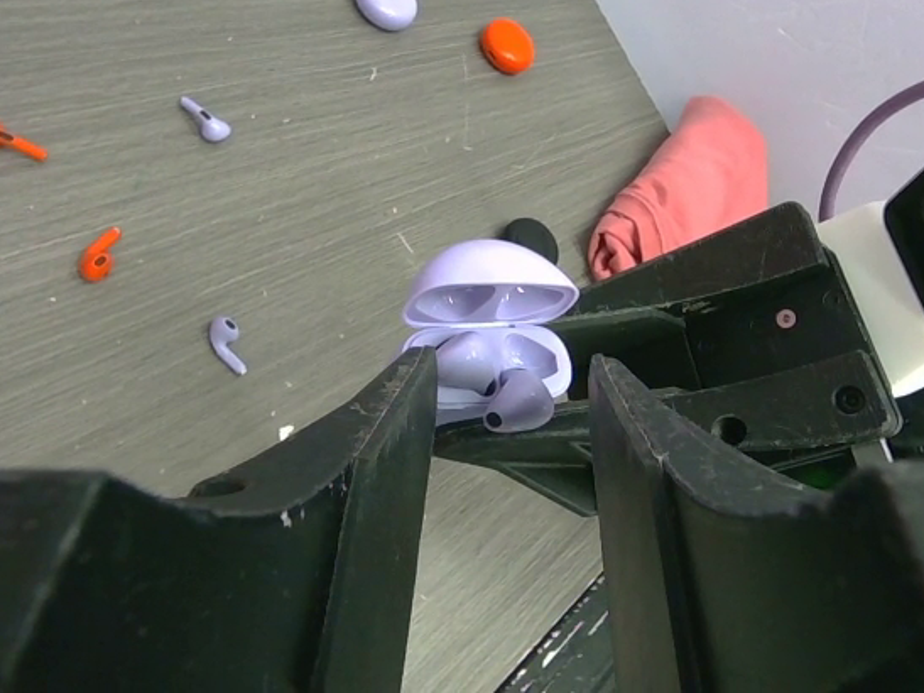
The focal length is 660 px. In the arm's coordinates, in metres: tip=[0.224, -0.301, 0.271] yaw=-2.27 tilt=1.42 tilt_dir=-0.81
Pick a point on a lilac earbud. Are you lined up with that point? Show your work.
Lilac earbud: at (222, 330)
Going straight down, the gripper lands at: (484, 378)
Offset right in the image: about -0.020 m
Offset up in the image: about 0.093 m
Image right, in the arm's axes = (cos(yaw), sin(yaw)) = (cos(-2.27), sin(-2.27)) = (-0.644, -0.765)
Image up, in the arm's axes = (-sin(yaw), cos(yaw)) = (0.765, -0.644)
Move = offset right * image right + offset up * image up = -0.020 * (-0.644, -0.765) + 0.093 * (0.765, -0.644) = (0.084, -0.045) m
Goal = tip + move = (0.224, -0.301) + (0.084, -0.045) = (0.308, -0.346) m
Length of the move = sqrt(0.084^2 + (-0.045)^2) = 0.095 m
Lined up (within 0.02 m)? 0.095 >= 0.02, so no
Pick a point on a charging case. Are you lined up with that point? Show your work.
Charging case: at (495, 288)
Going straight down, the gripper lands at: (484, 378)
Offset right in the image: about -0.003 m
Offset up in the image: about 0.021 m
Image right, in the arm's axes = (cos(yaw), sin(yaw)) = (cos(-2.27), sin(-2.27)) = (-0.644, -0.765)
Image up, in the arm's axes = (-sin(yaw), cos(yaw)) = (0.765, -0.644)
Move = offset right * image right + offset up * image up = -0.003 * (-0.644, -0.765) + 0.021 * (0.765, -0.644) = (0.018, -0.011) m
Goal = tip + move = (0.224, -0.301) + (0.018, -0.011) = (0.242, -0.312) m
Length of the move = sqrt(0.018^2 + (-0.011)^2) = 0.021 m
Lined up (within 0.02 m)? 0.021 >= 0.02, so no
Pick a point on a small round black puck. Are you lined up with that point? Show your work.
Small round black puck: at (529, 227)
Going straight down, the gripper lands at: (484, 378)
Offset right in the image: about 0.174 m
Offset up in the image: about 0.230 m
Image right, in the arm's axes = (cos(yaw), sin(yaw)) = (cos(-2.27), sin(-2.27)) = (-0.644, -0.765)
Image up, in the arm's axes = (-sin(yaw), cos(yaw)) = (0.765, -0.644)
Move = offset right * image right + offset up * image up = 0.174 * (-0.644, -0.765) + 0.230 * (0.765, -0.644) = (0.064, -0.281) m
Goal = tip + move = (0.224, -0.301) + (0.064, -0.281) = (0.288, -0.582) m
Length of the move = sqrt(0.064^2 + (-0.281)^2) = 0.288 m
Lined up (within 0.02 m)? 0.288 >= 0.02, so no
